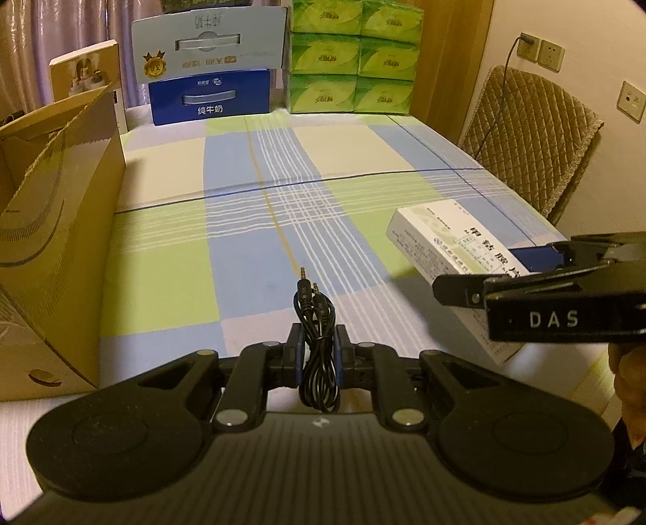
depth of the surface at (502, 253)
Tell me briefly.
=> Depth: 190 millimetres.
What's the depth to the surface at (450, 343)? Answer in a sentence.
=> That's 211 millimetres.
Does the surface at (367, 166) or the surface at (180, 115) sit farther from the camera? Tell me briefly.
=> the surface at (180, 115)
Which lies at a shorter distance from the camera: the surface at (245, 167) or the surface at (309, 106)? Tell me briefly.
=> Should be the surface at (245, 167).
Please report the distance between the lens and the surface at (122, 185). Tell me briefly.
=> 328 millimetres, roughly.
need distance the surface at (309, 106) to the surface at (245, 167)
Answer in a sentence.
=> They're about 248 millimetres apart.
